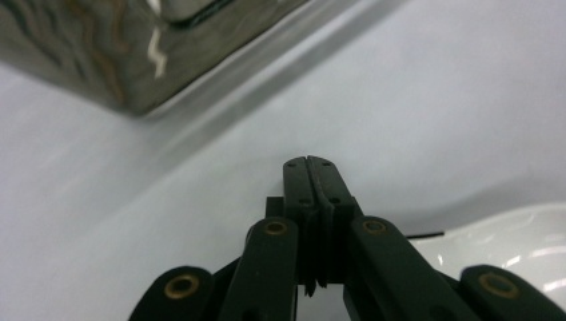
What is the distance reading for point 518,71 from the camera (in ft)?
0.372

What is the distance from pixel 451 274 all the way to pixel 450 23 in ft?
0.313

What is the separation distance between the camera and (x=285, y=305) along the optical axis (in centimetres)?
4.7

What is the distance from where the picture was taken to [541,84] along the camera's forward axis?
0.370ft

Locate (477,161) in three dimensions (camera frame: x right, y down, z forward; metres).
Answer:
(0.075, 0.000, 0.111)

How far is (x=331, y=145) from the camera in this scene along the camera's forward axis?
0.112 meters

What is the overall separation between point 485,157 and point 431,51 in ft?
0.152

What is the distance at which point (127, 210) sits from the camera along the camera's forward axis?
0.111 metres

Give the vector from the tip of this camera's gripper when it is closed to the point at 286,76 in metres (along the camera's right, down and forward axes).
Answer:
(-0.008, -0.041, 0.001)

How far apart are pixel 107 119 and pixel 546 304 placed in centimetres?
13.8

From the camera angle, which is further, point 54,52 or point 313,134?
point 313,134

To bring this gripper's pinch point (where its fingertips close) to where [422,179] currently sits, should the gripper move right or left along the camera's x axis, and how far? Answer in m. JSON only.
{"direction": "right", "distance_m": 0.044}

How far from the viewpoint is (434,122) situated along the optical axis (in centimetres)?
11.3

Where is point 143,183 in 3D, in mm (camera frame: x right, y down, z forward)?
(-54, 9, 112)

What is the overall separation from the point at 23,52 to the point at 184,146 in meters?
0.059

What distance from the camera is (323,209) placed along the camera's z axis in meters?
0.073

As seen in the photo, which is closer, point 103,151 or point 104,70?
point 104,70

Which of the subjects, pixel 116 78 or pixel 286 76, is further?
pixel 286 76

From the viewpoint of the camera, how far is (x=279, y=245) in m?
0.060

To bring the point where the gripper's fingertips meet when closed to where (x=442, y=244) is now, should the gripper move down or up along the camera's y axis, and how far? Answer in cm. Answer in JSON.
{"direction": "down", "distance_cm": 2.2}

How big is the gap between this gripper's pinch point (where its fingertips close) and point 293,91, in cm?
3.5

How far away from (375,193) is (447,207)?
0.028 m

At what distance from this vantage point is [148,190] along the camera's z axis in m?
0.112

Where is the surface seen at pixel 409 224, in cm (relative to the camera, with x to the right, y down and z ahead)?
(4.8, 2.4, 11.0)

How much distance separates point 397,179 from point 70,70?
108 millimetres
